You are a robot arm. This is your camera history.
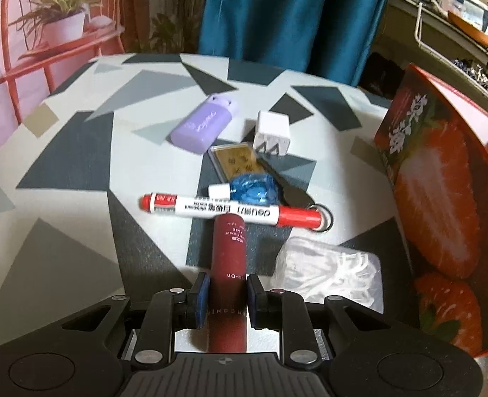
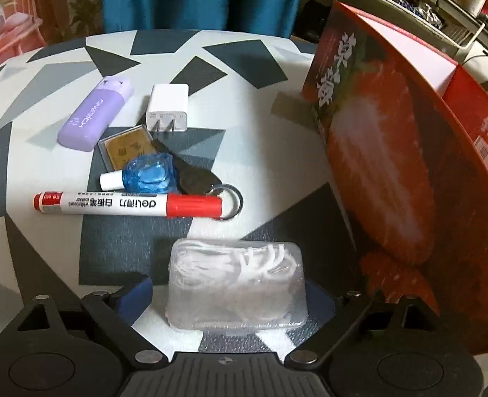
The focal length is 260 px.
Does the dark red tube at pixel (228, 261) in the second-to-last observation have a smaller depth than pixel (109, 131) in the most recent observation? Yes.
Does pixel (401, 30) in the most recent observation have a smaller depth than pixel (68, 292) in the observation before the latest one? No.
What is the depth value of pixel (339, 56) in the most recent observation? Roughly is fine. 0.21 metres.
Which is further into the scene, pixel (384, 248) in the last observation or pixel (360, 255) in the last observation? Pixel (360, 255) in the last observation.
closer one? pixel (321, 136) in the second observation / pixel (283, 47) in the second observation Pixel (321, 136) in the second observation.
